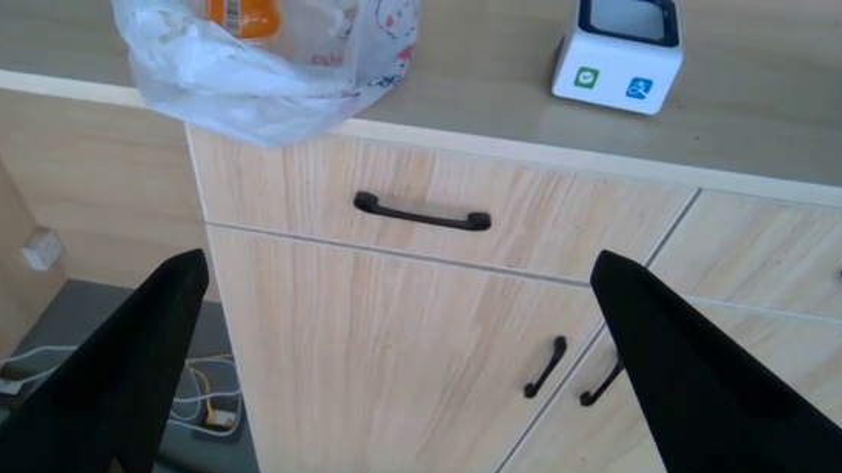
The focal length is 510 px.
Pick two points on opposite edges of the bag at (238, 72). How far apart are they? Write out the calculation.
Real size: about 20.9 cm
Edge pixels: (134, 72), (404, 72)
Size in the image = 404 - 134 = 270 px
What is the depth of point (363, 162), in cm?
44.3
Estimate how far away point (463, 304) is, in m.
0.56
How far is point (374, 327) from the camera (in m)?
0.62
